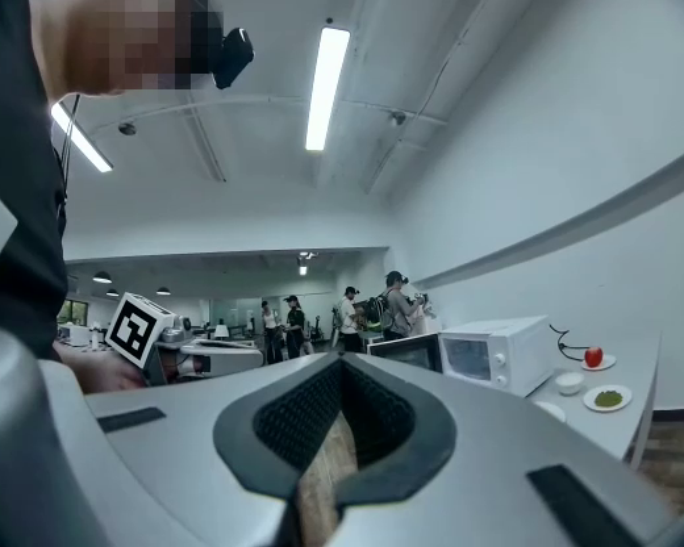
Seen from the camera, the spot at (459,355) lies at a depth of 0.85 metres.
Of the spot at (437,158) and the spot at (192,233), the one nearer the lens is the spot at (437,158).
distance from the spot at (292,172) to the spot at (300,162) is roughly 0.30 metres
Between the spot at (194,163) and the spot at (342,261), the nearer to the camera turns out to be the spot at (194,163).
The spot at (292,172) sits 3.05 metres from the camera.
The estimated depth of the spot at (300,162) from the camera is 2.82 metres.
